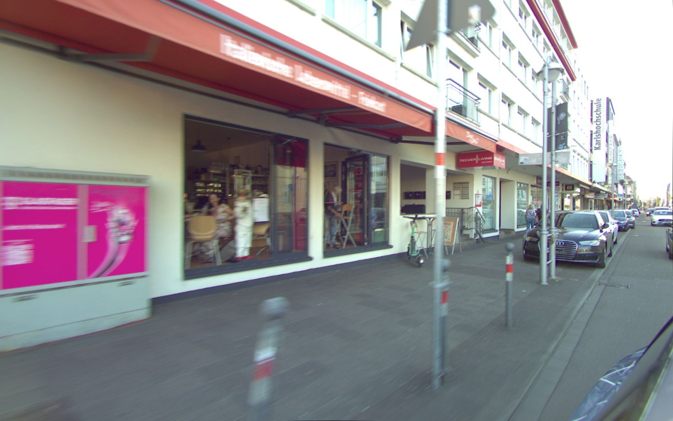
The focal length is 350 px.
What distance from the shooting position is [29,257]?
3.46 m

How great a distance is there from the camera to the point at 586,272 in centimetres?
798

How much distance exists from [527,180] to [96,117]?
812 inches

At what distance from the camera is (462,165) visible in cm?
1216

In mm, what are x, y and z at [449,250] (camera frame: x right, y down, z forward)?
(3819, 1383, 11308)

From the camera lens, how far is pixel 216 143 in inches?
541

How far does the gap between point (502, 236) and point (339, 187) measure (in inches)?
382

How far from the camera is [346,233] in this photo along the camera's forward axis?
944 cm

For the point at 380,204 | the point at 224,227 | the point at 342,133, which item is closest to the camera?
the point at 224,227

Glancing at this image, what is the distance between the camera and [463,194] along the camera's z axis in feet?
46.1

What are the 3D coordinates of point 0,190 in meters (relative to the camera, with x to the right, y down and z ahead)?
(-3.17, -0.15, 3.33)

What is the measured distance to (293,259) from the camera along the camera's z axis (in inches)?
265

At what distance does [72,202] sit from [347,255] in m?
5.31

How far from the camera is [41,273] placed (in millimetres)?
3534

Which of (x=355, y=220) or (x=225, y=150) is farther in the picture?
(x=225, y=150)

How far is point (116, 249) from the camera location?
4037 millimetres

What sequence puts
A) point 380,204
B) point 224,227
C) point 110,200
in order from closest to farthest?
point 110,200
point 224,227
point 380,204

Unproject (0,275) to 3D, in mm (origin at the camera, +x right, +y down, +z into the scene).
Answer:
(-3154, 629, 3312)

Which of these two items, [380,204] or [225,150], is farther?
[225,150]

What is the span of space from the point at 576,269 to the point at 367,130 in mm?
5893

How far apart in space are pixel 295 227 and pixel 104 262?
3.91 m

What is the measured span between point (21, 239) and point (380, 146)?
23.1ft

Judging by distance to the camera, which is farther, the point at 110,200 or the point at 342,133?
the point at 342,133
